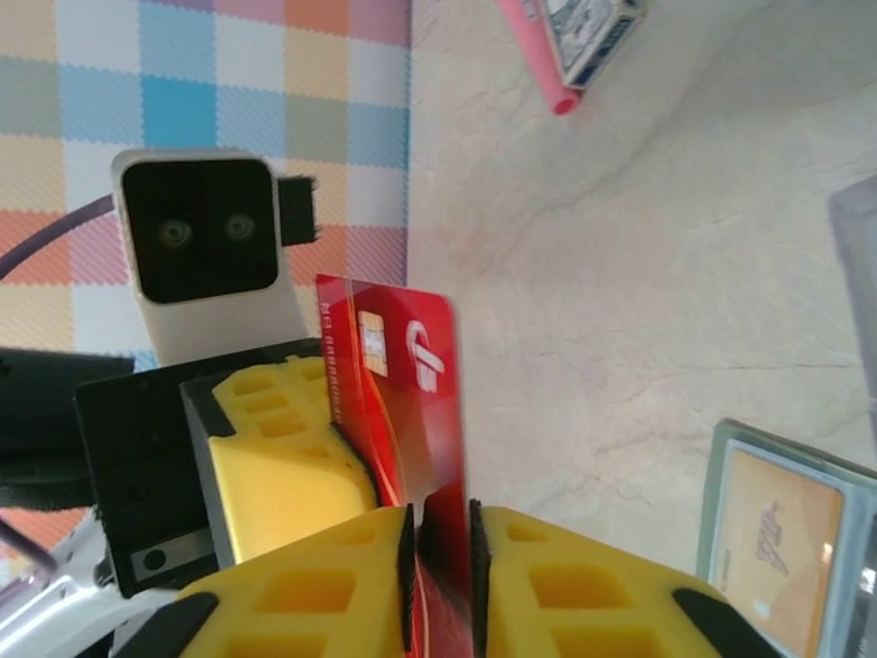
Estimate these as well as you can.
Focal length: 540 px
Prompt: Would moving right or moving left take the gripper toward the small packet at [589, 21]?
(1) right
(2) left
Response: 1

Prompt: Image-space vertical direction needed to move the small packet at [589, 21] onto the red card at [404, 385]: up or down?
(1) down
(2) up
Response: 1

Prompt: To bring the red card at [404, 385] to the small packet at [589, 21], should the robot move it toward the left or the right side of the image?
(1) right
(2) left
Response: 1

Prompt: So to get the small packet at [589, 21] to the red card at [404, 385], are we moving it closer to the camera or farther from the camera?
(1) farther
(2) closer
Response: 2

